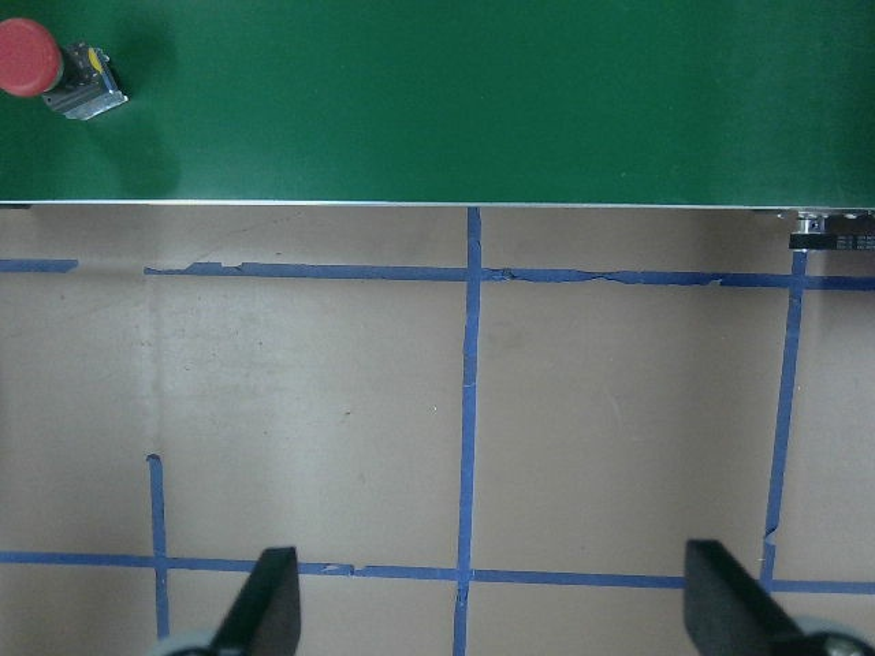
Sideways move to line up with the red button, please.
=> Close to 235 millimeters left.
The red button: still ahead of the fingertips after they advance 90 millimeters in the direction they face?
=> Yes
